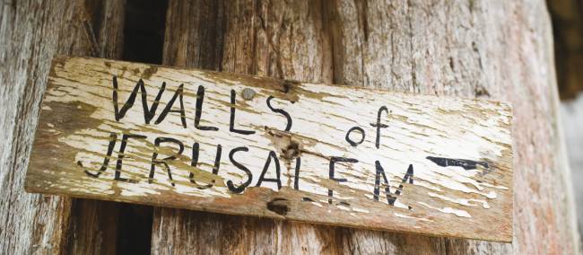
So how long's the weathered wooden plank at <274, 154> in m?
Around 0.440 meters, longest side.
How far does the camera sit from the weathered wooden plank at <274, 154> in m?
0.581 meters.
